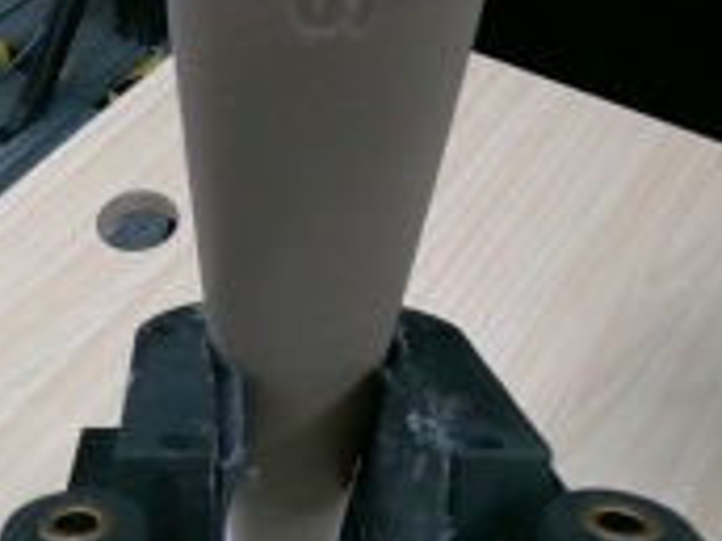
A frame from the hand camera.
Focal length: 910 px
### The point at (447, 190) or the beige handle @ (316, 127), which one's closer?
The beige handle @ (316, 127).

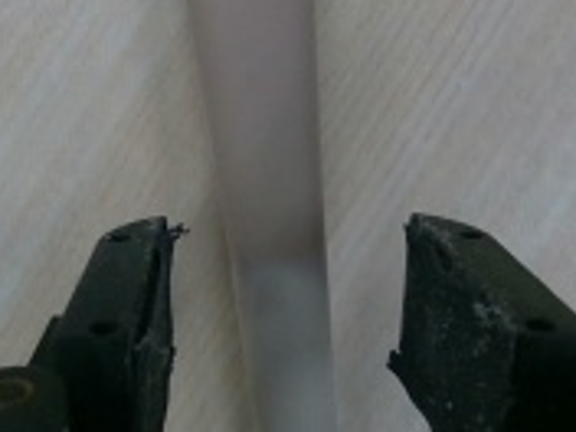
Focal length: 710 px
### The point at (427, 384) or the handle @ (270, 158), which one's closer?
The point at (427, 384).

